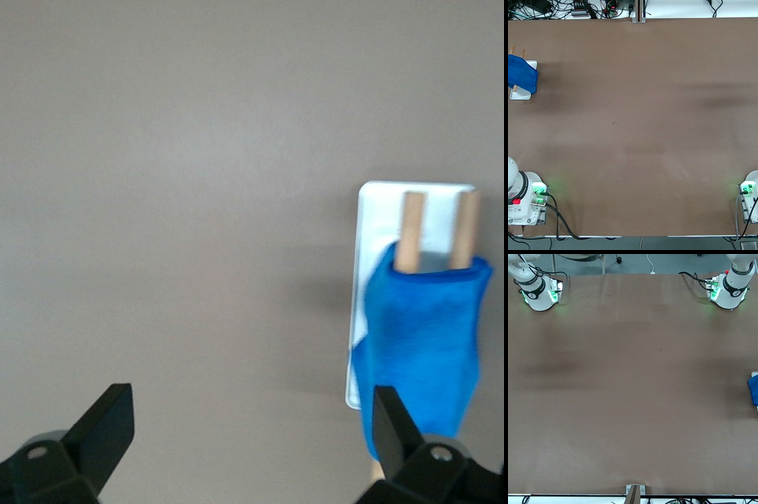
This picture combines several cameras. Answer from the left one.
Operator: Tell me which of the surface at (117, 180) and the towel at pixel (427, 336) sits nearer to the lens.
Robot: The towel at pixel (427, 336), it seems.
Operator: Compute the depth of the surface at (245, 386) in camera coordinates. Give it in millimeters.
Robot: Close to 470mm.
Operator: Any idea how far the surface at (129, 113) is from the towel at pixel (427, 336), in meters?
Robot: ~0.375m
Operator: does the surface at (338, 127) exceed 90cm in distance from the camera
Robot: no
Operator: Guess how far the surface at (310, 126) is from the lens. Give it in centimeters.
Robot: Around 40.5cm.
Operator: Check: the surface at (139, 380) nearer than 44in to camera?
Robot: yes
